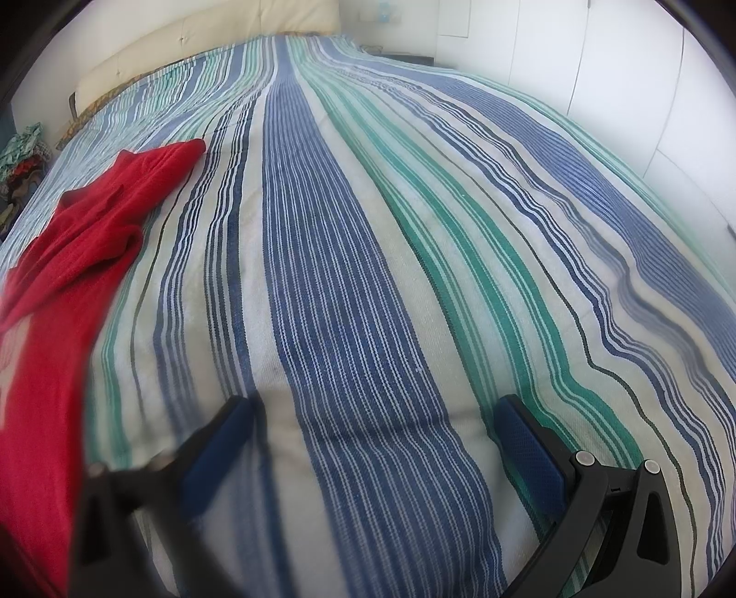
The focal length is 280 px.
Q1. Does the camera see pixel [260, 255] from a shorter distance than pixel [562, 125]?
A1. Yes

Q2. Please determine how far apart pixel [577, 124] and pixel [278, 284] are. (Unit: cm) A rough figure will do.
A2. 32 cm

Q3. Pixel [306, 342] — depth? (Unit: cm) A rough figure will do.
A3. 10 cm

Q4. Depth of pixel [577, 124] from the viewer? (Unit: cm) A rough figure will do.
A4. 18 cm

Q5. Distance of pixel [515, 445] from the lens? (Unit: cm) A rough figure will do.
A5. 8 cm

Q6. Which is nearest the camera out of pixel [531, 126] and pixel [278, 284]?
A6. Pixel [278, 284]

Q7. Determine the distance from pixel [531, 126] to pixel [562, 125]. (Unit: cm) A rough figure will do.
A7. 4 cm

